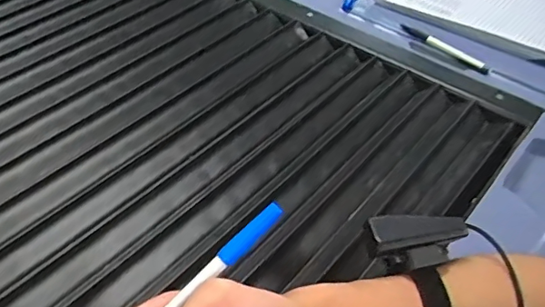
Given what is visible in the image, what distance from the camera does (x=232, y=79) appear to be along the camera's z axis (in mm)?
675

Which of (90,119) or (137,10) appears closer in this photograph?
(90,119)

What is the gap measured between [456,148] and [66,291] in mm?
430

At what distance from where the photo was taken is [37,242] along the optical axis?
49.3 cm

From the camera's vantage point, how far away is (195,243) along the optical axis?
1.681 feet

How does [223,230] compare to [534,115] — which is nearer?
[223,230]

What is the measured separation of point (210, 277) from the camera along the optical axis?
13.10 inches

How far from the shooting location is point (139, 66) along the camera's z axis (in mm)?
675

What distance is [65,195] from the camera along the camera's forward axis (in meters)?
0.538

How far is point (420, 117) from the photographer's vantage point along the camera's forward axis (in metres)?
0.642

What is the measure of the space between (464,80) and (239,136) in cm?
29.1

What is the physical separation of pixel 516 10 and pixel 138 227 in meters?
0.573

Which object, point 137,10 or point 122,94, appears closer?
point 122,94

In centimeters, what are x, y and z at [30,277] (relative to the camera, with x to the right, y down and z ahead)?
(-20.7, 10.6, 46.9)

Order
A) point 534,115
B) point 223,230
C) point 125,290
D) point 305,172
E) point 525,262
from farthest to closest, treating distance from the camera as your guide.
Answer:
point 534,115
point 305,172
point 223,230
point 125,290
point 525,262

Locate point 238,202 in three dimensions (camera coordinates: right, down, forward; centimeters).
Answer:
(-3.4, 4.8, 54.4)

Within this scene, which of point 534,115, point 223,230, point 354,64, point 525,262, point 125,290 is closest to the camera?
point 525,262

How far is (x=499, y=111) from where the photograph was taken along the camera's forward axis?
644 millimetres

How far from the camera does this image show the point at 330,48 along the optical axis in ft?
2.389

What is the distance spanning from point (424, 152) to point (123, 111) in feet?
1.140

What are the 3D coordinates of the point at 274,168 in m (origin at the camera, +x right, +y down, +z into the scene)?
(0.002, 0.016, 0.573)

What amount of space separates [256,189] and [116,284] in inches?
6.44

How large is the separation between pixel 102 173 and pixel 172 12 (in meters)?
0.299
